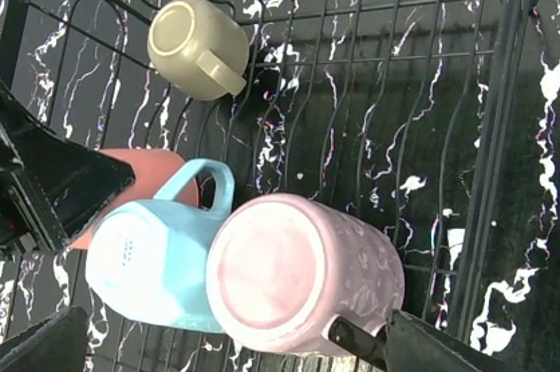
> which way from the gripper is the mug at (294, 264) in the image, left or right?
Right
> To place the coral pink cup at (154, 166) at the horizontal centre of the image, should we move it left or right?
Right
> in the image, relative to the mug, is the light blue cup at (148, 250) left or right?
Left
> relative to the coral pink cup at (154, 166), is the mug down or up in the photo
Down
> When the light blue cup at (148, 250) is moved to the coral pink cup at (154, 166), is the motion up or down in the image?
Up
